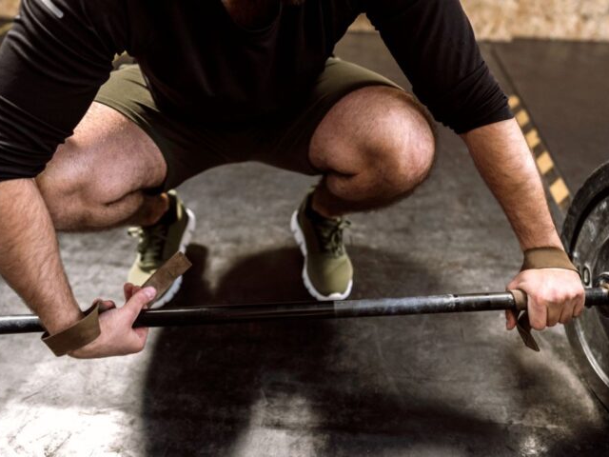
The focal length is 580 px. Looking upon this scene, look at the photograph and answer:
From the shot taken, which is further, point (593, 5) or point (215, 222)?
point (593, 5)

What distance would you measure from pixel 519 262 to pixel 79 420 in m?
1.06

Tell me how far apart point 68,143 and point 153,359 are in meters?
0.45

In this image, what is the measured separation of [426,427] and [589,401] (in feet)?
1.06

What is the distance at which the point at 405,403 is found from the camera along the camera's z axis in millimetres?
1072

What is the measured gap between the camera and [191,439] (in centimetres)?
100

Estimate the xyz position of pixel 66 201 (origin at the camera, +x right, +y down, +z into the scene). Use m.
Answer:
(-0.42, -0.05, 1.03)

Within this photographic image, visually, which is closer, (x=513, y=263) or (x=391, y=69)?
(x=513, y=263)

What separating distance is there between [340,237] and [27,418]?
2.46ft

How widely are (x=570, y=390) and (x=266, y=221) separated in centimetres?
88

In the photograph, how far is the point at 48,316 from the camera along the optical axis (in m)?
0.85

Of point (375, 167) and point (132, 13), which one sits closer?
point (132, 13)

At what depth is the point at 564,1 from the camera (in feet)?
10.8

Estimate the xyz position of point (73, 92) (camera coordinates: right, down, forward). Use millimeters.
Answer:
(-315, -185, 792)

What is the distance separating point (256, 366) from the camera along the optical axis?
1.15m

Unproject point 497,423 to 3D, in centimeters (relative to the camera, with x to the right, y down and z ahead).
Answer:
(35, 35, 103)

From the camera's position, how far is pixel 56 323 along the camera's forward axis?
0.85 meters

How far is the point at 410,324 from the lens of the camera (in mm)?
1256

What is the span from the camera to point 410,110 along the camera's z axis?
3.68 ft

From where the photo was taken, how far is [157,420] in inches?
40.7

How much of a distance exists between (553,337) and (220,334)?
712 millimetres

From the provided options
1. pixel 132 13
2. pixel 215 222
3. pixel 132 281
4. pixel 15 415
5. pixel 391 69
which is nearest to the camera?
pixel 132 13

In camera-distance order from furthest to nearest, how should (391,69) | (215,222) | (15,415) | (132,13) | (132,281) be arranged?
(391,69)
(215,222)
(132,281)
(15,415)
(132,13)
